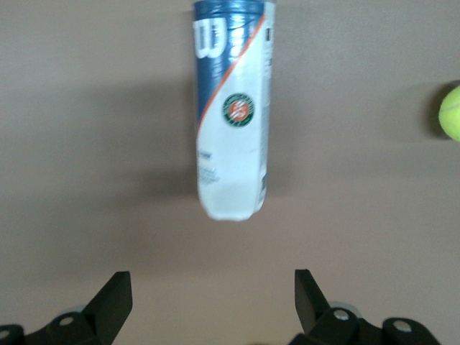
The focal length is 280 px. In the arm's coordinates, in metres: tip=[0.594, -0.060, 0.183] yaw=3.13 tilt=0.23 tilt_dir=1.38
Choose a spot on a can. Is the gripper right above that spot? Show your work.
Can: at (232, 29)
Spot straight below the gripper: (224, 190)
Offset right in the picture ≈ 0.009 m
Offset up in the picture ≈ 0.147 m
Picture right, in the arm's axes = (cos(yaw), sin(yaw)) = (cos(3.13), sin(3.13)) = (-1.000, 0.012)
Picture up, in the arm's axes = (-sin(yaw), cos(yaw)) = (-0.012, -1.000)
Move = offset right × picture right + offset up × picture up = 0.009 × (-1.000, 0.012) + 0.147 × (-0.012, -1.000) = (-0.011, -0.147) m
Goal = tip + move = (0.594, -0.060) + (-0.011, -0.147) = (0.583, -0.207) m
Length of the move = √((-0.011)² + (-0.147)²) = 0.147 m
Lined up (within 0.02 m)? 0.147 ≥ 0.02, so no
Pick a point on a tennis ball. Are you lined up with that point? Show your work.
Tennis ball: at (449, 111)
Spot straight below the gripper: (224, 190)
Offset right in the picture ≈ 0.231 m
Offset up in the picture ≈ 0.075 m
Picture right, in the arm's axes = (cos(yaw), sin(yaw)) = (cos(3.13), sin(3.13)) = (-1.000, 0.012)
Picture up, in the arm's axes = (-sin(yaw), cos(yaw)) = (-0.012, -1.000)
Move = offset right × picture right + offset up × picture up = 0.231 × (-1.000, 0.012) + 0.075 × (-0.012, -1.000) = (-0.232, -0.072) m
Goal = tip + move = (0.594, -0.060) + (-0.232, -0.072) = (0.362, -0.132) m
Length of the move = √((-0.232)² + (-0.072)²) = 0.243 m
Lined up (within 0.02 m)? 0.243 ≥ 0.02, so no
